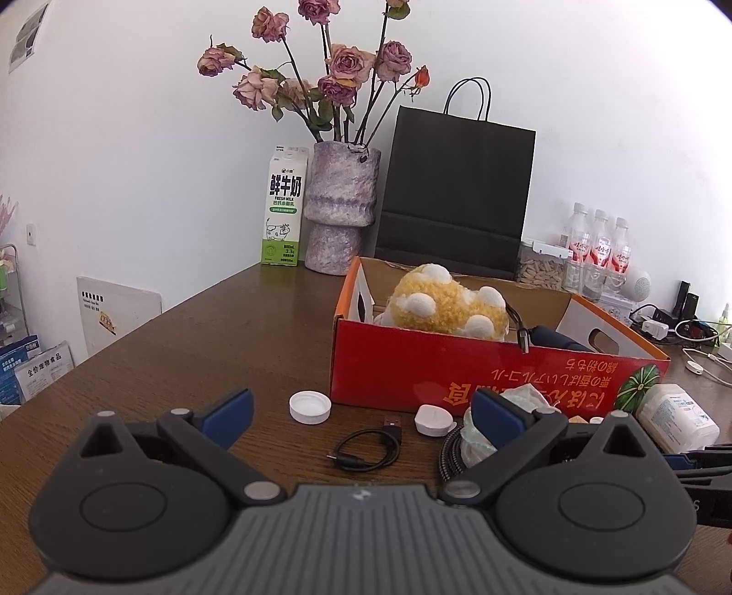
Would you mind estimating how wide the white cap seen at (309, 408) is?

I'd put it at 2.9 cm.

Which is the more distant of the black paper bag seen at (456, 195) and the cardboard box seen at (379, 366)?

It's the black paper bag.

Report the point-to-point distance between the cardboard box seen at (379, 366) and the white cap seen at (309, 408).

Straight line: 5.8 cm.

